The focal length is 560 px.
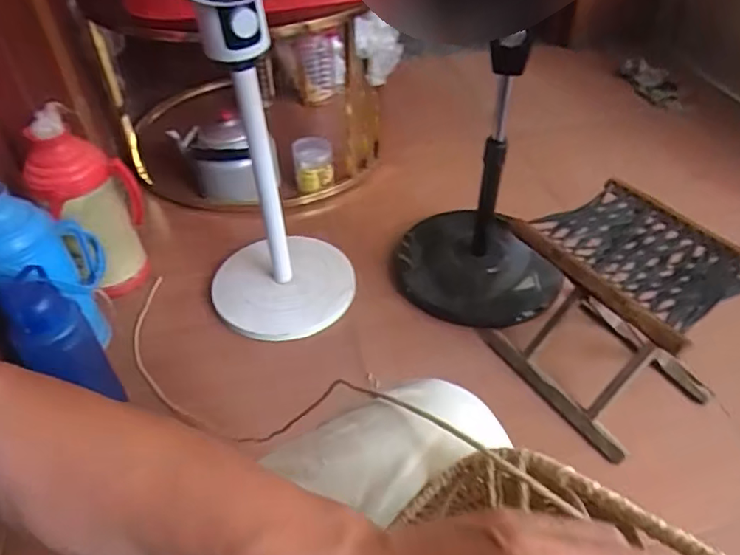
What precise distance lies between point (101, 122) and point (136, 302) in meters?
0.41

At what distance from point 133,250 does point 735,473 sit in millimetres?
1113

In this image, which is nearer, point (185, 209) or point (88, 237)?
point (88, 237)

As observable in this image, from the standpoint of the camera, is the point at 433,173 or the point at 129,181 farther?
the point at 433,173

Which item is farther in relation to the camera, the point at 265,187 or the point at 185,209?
the point at 185,209

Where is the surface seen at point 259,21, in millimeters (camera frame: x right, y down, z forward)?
(-151, -349, 760)

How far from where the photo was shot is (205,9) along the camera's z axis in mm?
657

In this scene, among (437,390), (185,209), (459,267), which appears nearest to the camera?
(437,390)

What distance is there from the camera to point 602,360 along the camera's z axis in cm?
108.4

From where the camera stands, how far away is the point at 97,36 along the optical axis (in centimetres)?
114.3

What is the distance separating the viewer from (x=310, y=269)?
118.8 cm

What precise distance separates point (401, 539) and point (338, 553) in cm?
3.2

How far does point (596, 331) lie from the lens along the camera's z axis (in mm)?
1077

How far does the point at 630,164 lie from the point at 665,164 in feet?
0.31

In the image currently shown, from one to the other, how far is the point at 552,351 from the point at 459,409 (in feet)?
2.32

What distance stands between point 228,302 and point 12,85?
54.9cm

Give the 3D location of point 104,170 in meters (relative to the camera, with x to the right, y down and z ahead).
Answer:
(-0.483, -0.195, 1.013)

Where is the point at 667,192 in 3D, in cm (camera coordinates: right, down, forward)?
(81.1, -23.1, 153.1)

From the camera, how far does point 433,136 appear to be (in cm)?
154.2

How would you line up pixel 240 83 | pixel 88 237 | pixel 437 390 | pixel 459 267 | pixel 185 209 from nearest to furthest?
pixel 437 390 < pixel 240 83 < pixel 88 237 < pixel 459 267 < pixel 185 209

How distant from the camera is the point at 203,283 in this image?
1187 millimetres

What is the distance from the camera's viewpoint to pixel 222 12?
2.263 feet

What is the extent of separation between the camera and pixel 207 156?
1.27m
